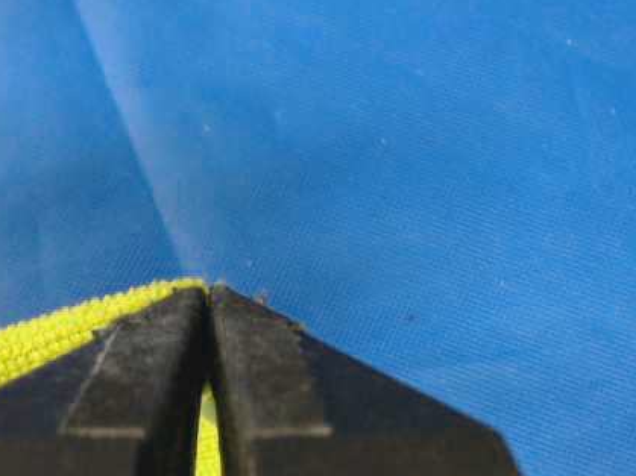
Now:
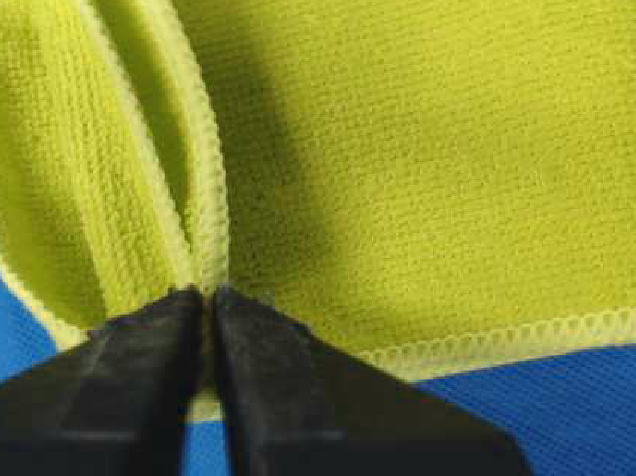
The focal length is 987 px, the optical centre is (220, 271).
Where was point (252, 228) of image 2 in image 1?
out of view
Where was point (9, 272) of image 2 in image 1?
out of view
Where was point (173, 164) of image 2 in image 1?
out of view
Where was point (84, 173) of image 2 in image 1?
out of view
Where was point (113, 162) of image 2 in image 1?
out of view
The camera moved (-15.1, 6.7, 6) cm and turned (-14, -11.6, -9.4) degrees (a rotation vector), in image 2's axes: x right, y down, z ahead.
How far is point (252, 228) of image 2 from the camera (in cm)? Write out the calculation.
Same point in image 1: out of view, so can't triangulate
Depth ~ 19.4 cm
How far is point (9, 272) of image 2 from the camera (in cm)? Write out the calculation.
Same point in image 1: out of view, so can't triangulate
Depth ~ 18.6 cm
